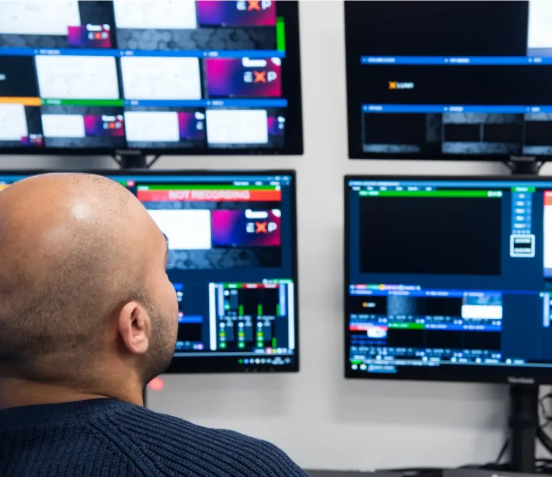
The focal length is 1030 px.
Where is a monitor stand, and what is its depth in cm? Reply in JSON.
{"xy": [523, 426], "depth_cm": 165.5}
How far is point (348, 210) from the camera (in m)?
1.608
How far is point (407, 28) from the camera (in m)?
1.504
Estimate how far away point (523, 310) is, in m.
1.595
